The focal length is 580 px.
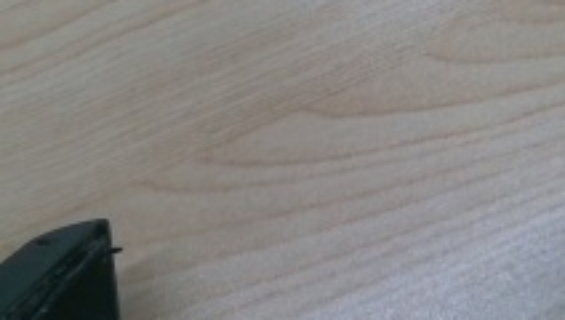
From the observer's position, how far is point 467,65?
0.12 metres

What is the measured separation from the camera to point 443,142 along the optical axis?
115 millimetres

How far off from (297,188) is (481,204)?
35mm

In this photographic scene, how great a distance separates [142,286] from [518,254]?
0.224 feet

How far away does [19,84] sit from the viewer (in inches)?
5.07

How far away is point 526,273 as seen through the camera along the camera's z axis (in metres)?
0.10

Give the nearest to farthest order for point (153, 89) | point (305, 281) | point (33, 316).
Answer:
point (33, 316)
point (305, 281)
point (153, 89)

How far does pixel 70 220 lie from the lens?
0.366ft

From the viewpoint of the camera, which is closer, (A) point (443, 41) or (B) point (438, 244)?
(B) point (438, 244)

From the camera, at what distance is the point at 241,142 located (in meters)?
0.12

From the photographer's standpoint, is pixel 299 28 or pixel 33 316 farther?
pixel 299 28

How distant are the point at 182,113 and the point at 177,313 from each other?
42mm

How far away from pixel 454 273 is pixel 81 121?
8.1 cm

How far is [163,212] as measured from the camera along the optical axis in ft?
0.36

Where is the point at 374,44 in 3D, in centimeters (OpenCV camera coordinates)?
(2.0, -2.5, 12.9)

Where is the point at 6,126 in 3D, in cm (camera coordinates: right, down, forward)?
(-5.7, -0.7, 12.3)

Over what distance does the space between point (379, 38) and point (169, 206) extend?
0.06m

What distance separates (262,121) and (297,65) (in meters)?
0.02

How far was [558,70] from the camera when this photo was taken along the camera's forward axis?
0.12 meters

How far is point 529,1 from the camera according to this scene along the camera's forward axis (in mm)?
133

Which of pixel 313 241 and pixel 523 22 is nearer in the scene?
pixel 313 241

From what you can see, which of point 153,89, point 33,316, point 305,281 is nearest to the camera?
point 33,316

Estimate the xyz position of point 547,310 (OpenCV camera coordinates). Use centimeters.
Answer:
(4.6, 2.6, 9.6)
